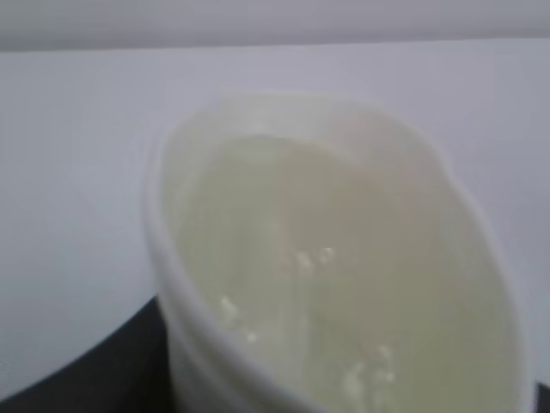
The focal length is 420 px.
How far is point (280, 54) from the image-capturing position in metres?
0.361

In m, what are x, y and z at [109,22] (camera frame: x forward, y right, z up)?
(0.337, -0.131, 0.134)

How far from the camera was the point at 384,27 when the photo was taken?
38.2 cm

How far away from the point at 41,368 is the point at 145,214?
77 millimetres

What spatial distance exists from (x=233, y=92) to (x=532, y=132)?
0.668ft

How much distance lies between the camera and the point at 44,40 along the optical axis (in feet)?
1.105

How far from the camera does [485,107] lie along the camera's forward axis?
0.309 m

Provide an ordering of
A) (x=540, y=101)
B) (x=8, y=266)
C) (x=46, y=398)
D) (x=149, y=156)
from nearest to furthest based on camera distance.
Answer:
(x=46, y=398) < (x=8, y=266) < (x=149, y=156) < (x=540, y=101)

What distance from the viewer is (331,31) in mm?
376

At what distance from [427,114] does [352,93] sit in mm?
55

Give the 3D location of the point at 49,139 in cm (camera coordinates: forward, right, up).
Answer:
(24.4, -12.9, 3.0)

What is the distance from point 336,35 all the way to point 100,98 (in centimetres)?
21.0

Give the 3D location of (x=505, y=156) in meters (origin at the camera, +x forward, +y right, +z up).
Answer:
(0.261, 0.141, 0.022)

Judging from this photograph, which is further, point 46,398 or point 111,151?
point 111,151

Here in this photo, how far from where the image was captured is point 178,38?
1.171ft

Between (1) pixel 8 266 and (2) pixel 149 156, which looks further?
(2) pixel 149 156

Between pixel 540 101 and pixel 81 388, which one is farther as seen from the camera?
pixel 540 101

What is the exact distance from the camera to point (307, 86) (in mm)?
317

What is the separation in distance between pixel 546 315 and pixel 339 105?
0.167 metres

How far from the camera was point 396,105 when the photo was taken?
304 millimetres

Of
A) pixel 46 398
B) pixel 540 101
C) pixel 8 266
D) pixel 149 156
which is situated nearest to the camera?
pixel 46 398

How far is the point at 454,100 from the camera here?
1.034ft

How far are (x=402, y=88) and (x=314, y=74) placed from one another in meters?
0.069
